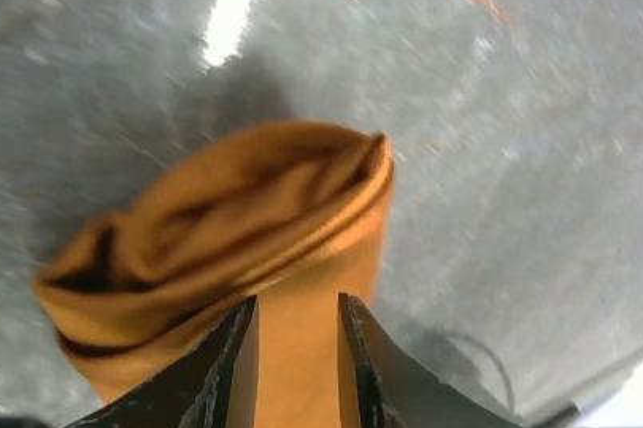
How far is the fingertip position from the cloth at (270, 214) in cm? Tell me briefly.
It measures 2.5 cm.

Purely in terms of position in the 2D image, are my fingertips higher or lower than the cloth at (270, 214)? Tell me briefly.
The fingertips are lower in the 2D image.

